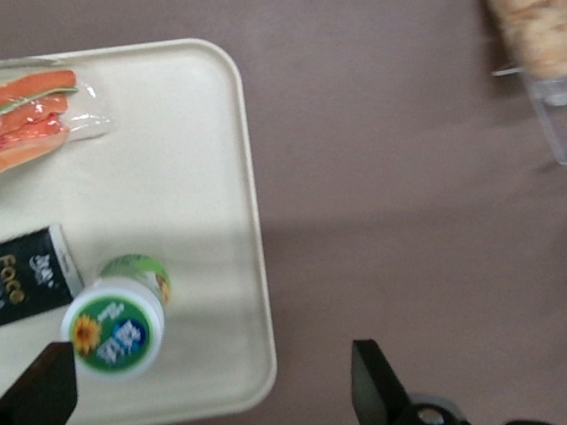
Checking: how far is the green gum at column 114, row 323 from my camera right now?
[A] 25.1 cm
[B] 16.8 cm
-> A
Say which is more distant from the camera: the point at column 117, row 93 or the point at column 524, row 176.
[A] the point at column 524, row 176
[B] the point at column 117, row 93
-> A
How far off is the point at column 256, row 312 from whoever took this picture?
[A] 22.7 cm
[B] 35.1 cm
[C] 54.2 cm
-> B
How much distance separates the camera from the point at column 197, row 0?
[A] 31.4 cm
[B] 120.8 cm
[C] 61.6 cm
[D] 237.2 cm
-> A
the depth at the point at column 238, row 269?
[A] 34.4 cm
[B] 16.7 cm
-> A
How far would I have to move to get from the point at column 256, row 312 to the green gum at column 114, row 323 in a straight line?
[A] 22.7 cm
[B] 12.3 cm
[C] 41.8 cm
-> B
